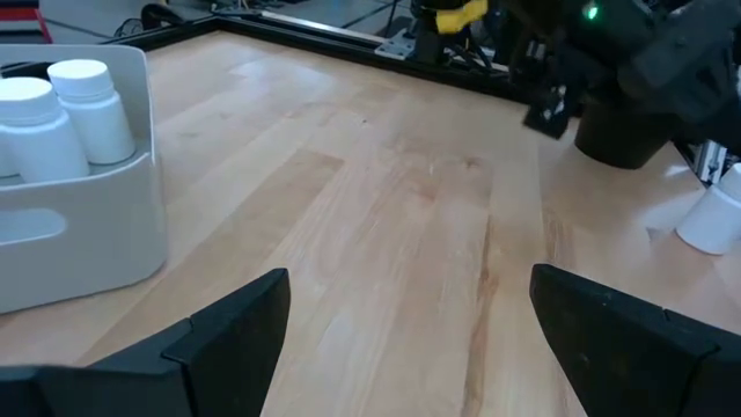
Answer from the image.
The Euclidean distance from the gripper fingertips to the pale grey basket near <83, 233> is 17.3 cm.
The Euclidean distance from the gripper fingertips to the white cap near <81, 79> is 28.9 cm.
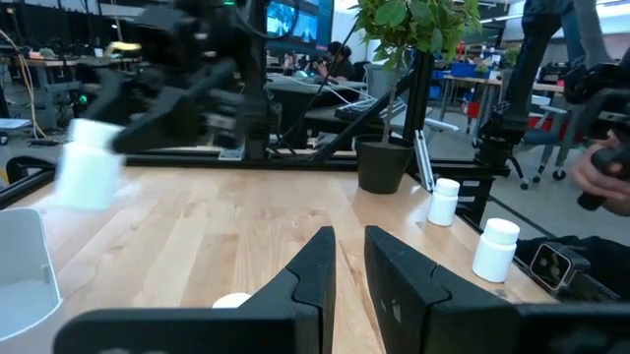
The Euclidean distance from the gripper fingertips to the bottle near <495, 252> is 34.9 cm.
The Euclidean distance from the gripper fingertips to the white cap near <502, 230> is 34.1 cm.
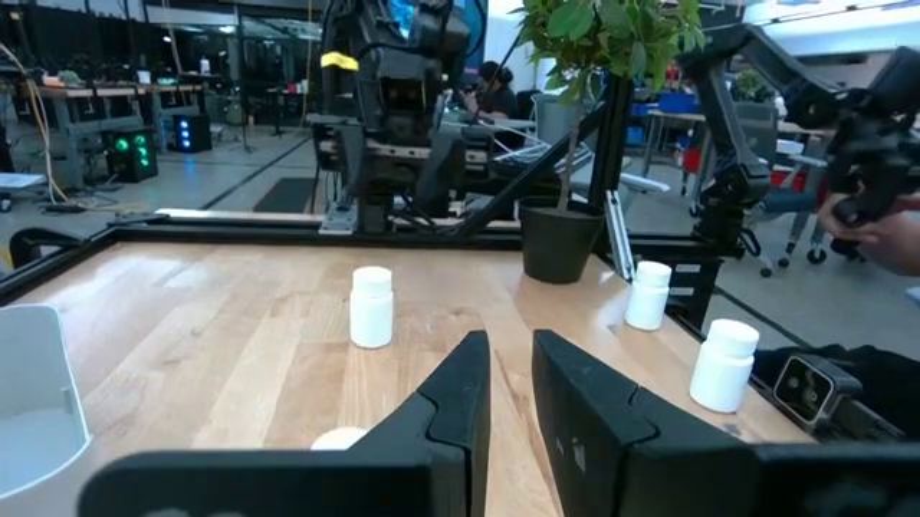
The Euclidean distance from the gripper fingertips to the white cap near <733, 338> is 34.1 cm.
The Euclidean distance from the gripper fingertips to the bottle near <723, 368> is 34.9 cm.
